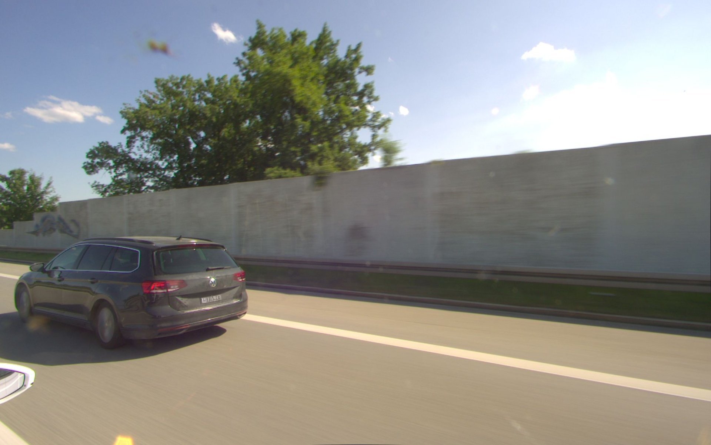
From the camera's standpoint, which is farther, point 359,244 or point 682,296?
point 359,244

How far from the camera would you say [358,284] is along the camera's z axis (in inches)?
356

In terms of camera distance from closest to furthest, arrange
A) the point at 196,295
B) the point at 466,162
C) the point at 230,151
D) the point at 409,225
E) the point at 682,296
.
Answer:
the point at 196,295 → the point at 682,296 → the point at 466,162 → the point at 409,225 → the point at 230,151

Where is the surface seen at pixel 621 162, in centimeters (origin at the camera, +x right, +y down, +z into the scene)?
(582, -141, 798)

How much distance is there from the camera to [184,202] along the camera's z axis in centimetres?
1590

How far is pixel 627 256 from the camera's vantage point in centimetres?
799

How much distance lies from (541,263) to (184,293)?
8012 mm

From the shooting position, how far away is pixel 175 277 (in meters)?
4.13

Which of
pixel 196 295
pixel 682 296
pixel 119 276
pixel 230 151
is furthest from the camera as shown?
pixel 230 151

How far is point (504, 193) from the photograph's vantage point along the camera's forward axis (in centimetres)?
918

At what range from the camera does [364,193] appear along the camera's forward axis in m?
11.3

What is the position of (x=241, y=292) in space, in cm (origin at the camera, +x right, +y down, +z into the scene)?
(-121, 64, 383)

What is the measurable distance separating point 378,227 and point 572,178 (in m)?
5.20

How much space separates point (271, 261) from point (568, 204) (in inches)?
312

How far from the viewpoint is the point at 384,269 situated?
28.9ft

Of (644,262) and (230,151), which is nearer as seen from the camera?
(644,262)

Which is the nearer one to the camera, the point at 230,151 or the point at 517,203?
the point at 517,203

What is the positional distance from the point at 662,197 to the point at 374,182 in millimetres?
6853

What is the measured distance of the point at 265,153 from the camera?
38406 millimetres

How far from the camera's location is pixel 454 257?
992cm

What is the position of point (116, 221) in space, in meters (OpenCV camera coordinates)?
(-12.51, -0.41, 18.97)

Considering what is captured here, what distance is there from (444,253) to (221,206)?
30.2ft

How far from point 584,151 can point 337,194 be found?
6.78m
